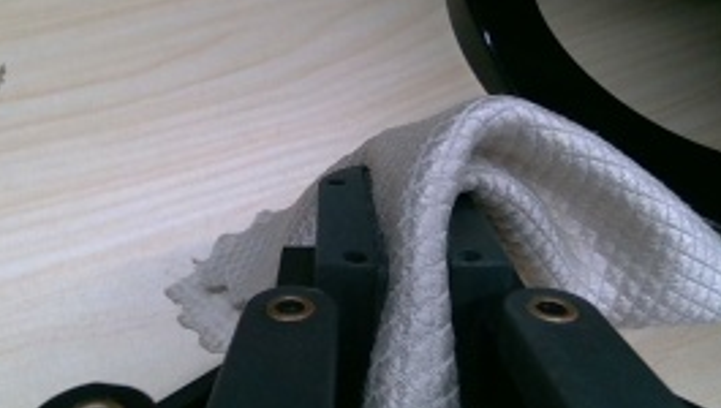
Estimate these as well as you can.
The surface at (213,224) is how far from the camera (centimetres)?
22.1 centimetres or so.
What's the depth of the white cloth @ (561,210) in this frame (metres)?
The white cloth @ (561,210) sits about 0.122 metres away.
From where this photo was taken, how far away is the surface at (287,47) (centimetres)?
Its depth is about 26.4 centimetres.
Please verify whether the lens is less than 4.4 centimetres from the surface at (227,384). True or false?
False
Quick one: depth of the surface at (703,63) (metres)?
0.289 metres from the camera.
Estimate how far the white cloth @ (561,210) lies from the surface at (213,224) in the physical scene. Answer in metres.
Best guess: 0.138 metres.
